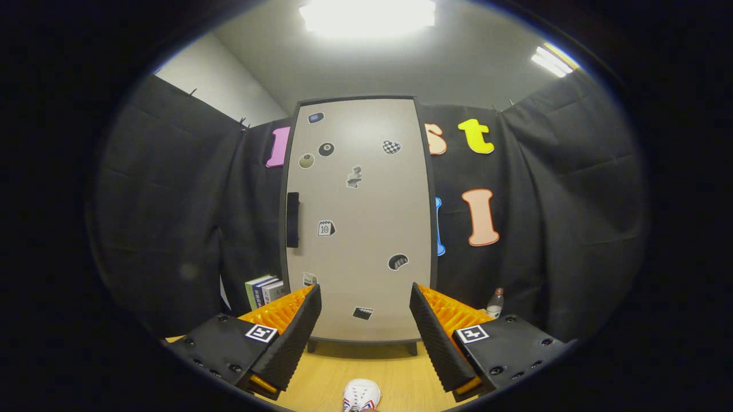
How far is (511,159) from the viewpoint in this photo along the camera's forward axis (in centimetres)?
73.2

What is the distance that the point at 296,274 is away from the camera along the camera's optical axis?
412 millimetres

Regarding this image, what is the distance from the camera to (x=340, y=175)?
0.427 metres

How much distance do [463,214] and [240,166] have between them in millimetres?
1330

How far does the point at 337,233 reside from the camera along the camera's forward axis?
1.368ft

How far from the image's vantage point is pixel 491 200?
2.668ft

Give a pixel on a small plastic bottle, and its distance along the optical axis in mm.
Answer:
(495, 304), 533 mm

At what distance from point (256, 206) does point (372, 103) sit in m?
0.840

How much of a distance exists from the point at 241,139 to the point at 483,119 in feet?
5.308

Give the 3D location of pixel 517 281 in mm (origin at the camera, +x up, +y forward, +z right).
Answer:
(-380, 650, 713)

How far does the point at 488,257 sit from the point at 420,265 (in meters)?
0.622

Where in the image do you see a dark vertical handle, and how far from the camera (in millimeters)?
(292,220), 407 millimeters

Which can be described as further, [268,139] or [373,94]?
[268,139]

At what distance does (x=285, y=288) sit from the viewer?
407 mm

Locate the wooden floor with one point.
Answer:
(326,372)

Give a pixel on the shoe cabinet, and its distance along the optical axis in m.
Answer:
[361, 229], 0.416 m

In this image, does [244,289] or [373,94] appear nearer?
[373,94]

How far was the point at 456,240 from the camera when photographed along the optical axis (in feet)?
2.776

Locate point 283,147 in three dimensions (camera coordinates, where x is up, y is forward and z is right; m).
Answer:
(0.424, 0.916, -0.494)

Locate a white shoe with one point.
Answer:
(361, 395)

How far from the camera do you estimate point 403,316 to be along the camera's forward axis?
1.298ft

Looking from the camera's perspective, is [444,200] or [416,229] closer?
[416,229]
